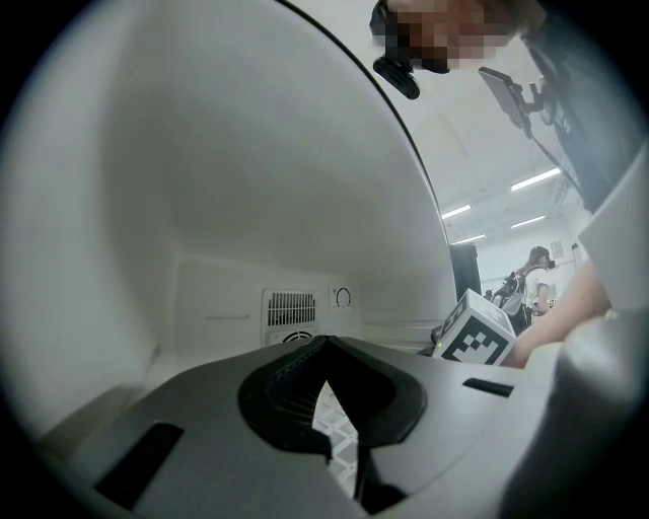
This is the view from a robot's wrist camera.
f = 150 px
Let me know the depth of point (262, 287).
20.6 centimeters
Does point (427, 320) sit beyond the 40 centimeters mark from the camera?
no
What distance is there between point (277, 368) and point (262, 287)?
15.8 centimeters
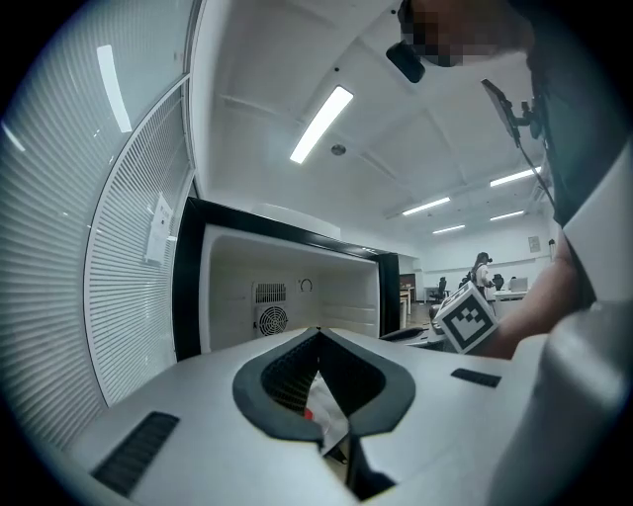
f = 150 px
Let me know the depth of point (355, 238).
401.5 centimeters
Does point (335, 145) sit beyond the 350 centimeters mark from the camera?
no
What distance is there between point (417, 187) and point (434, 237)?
324.5 centimeters
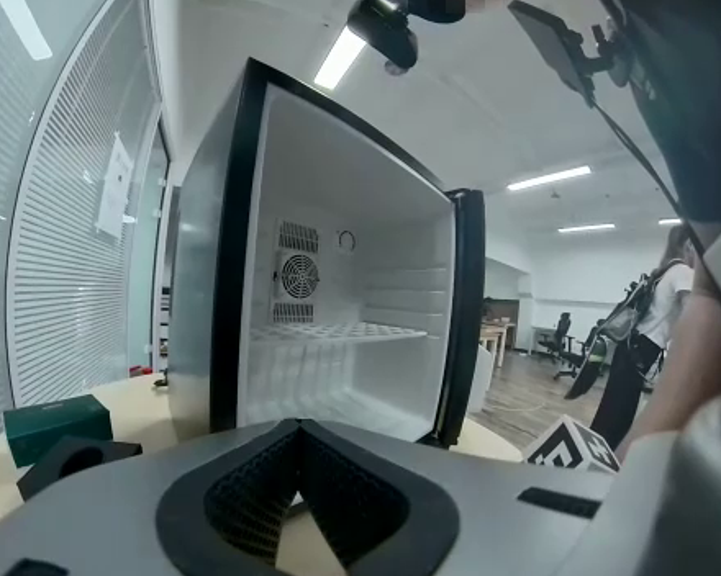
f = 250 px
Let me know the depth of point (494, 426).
211.0 centimeters
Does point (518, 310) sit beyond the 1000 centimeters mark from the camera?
no
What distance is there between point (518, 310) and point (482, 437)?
658.8 centimeters
